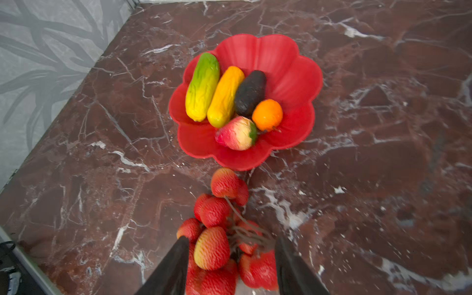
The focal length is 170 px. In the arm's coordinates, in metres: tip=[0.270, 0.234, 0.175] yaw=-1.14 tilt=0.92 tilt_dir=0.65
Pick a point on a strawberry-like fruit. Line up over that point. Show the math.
Strawberry-like fruit: pixel (212, 253)
Spot straight below the gripper: (256, 235)
Error right in the image ≈ -0.041 m
Error up in the image ≈ -0.015 m
Image right, in the arm's axes = (cos(yaw), sin(yaw)) = (cos(-1.14), sin(-1.14)) = (0.418, -0.909)
Image up, in the arm's axes = (-sin(yaw), cos(yaw)) = (0.909, 0.418)
Move = error right × image right + error up × image up = -0.041 × (0.418, -0.909) + (-0.015) × (0.909, 0.418) = (-0.031, 0.031) m
New position = tip + move = (0.270, 0.234) + (-0.031, 0.031) = (0.239, 0.265) m
Distance to move = √((-0.031)² + 0.031²) = 0.044 m
Lined up before moving (within 0.02 m)? 0.044 ≥ 0.02, so no
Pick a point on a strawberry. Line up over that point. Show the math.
Strawberry: pixel (225, 180)
Spot straight below the gripper: (256, 235)
Error right in the image ≈ -0.031 m
Error up in the image ≈ 0.058 m
Image right, in the arm's axes = (cos(yaw), sin(yaw)) = (cos(-1.14), sin(-1.14)) = (0.418, -0.909)
Image up, in the arm's axes = (-sin(yaw), cos(yaw)) = (0.909, 0.418)
Move = error right × image right + error up × image up = -0.031 × (0.418, -0.909) + 0.058 × (0.909, 0.418) = (0.040, 0.052) m
New position = tip + move = (0.270, 0.234) + (0.040, 0.052) = (0.310, 0.286) m
Distance to move = √(0.040² + 0.052²) = 0.066 m
Lined up before moving (within 0.02 m)? 0.066 ≥ 0.02, so no
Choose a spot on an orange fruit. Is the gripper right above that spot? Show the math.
Orange fruit: pixel (268, 114)
Spot straight below the gripper: (256, 235)
Error right in the image ≈ 0.029 m
Error up in the image ≈ 0.155 m
Image right, in the arm's axes = (cos(yaw), sin(yaw)) = (cos(-1.14), sin(-1.14)) = (0.418, -0.909)
Image up, in the arm's axes = (-sin(yaw), cos(yaw)) = (0.909, 0.418)
Move = error right × image right + error up × image up = 0.029 × (0.418, -0.909) + 0.155 × (0.909, 0.418) = (0.153, 0.038) m
New position = tip + move = (0.270, 0.234) + (0.153, 0.038) = (0.423, 0.272) m
Distance to move = √(0.153² + 0.038²) = 0.158 m
Lined up (within 0.02 m)? 0.158 ≥ 0.02, so no
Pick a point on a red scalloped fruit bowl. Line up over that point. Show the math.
Red scalloped fruit bowl: pixel (269, 53)
Spot straight below the gripper: (256, 235)
Error right in the image ≈ 0.044 m
Error up in the image ≈ 0.287 m
Image right, in the arm's axes = (cos(yaw), sin(yaw)) = (cos(-1.14), sin(-1.14)) = (0.418, -0.909)
Image up, in the arm's axes = (-sin(yaw), cos(yaw)) = (0.909, 0.418)
Move = error right × image right + error up × image up = 0.044 × (0.418, -0.909) + 0.287 × (0.909, 0.418) = (0.279, 0.080) m
New position = tip + move = (0.270, 0.234) + (0.279, 0.080) = (0.549, 0.314) m
Distance to move = √(0.279² + 0.080²) = 0.290 m
Lined up before moving (within 0.02 m)? 0.290 ≥ 0.02, so no
